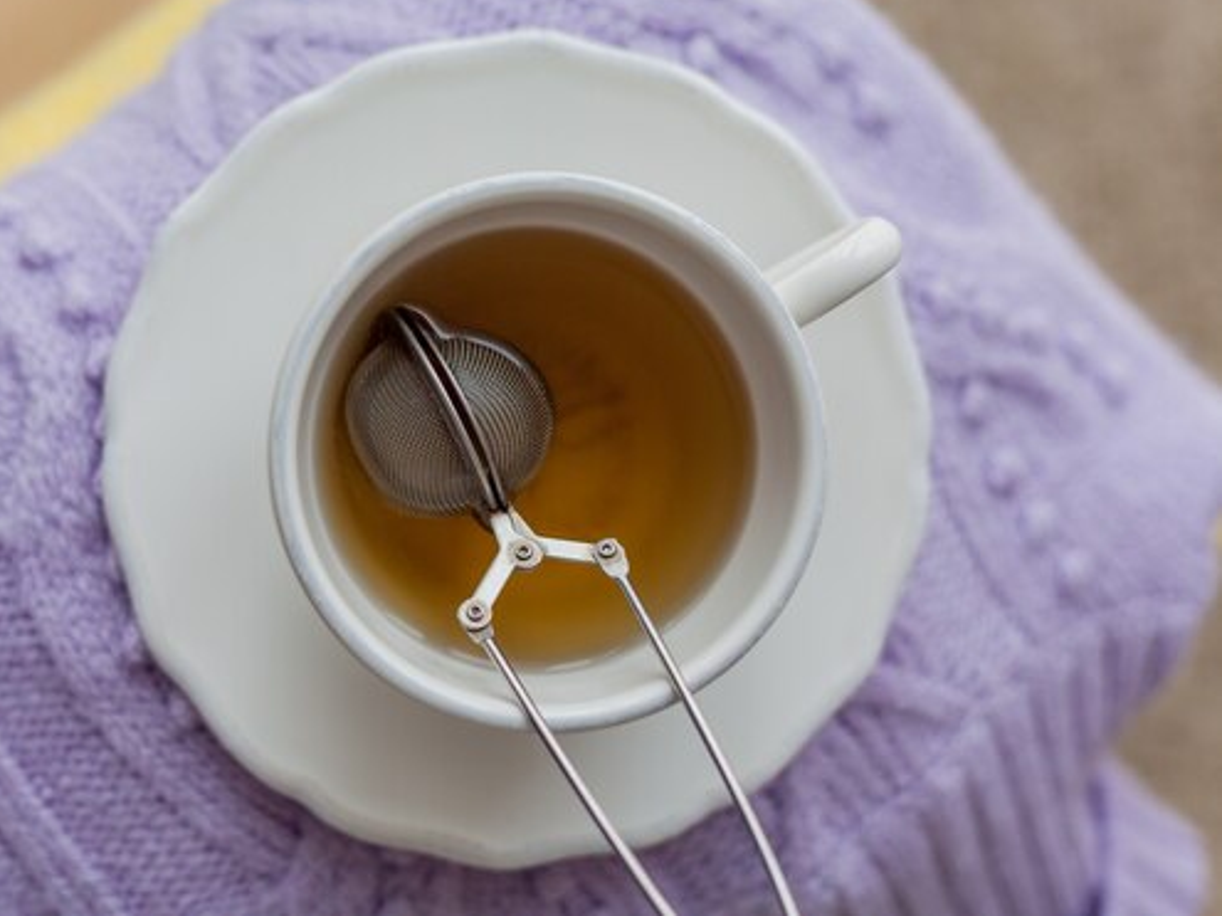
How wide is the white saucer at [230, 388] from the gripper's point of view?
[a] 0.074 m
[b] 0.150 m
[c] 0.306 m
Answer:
[b]
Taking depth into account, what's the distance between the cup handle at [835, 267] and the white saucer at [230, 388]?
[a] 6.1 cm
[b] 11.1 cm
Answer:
[b]
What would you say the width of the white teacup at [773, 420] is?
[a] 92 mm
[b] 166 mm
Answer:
[a]
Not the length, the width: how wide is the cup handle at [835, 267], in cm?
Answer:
1.1 cm
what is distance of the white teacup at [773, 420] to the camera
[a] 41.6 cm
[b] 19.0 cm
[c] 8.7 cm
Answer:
[a]
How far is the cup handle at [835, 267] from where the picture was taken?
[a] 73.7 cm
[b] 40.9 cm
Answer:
[b]
